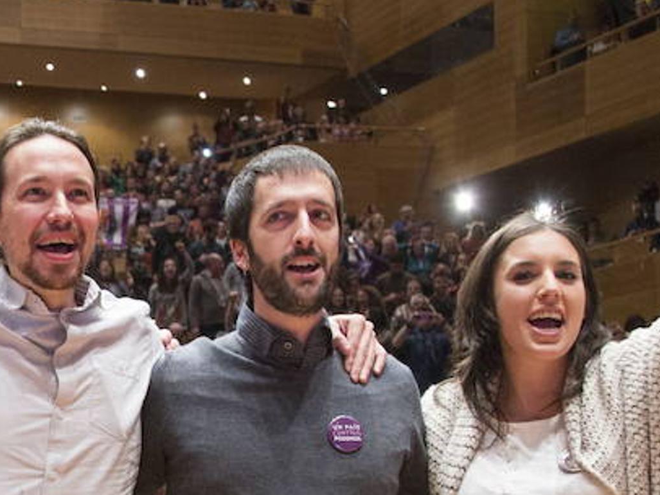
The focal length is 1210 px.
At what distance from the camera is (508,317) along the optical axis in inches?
122

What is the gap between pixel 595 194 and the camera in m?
17.8

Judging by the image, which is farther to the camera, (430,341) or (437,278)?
(437,278)

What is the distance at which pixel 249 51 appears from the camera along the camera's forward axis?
70.8ft

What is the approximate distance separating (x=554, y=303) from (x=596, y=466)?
41cm

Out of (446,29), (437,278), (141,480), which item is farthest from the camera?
(446,29)

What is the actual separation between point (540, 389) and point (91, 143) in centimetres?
2211

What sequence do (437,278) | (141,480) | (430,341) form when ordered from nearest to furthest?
(141,480) < (430,341) < (437,278)

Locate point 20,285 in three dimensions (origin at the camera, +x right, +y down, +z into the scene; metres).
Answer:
(-0.73, 0.09, 2.84)

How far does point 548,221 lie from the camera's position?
10.6ft

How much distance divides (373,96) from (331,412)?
759 inches

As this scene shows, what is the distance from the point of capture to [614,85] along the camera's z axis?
15.9 m

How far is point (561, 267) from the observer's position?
3093 millimetres

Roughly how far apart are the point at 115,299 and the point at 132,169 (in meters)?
15.3

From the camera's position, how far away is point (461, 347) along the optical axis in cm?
330

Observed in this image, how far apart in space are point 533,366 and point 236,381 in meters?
0.78

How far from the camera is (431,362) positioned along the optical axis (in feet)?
30.2

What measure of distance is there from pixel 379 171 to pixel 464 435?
1654 centimetres

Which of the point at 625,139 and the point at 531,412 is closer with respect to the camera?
the point at 531,412

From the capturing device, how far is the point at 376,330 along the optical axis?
10.2 metres

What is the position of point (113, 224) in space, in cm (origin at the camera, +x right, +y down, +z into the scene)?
(-240, -25, 1331)

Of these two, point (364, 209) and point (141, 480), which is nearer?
point (141, 480)

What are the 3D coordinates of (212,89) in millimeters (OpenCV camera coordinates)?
(-2291, -3086, 23460)
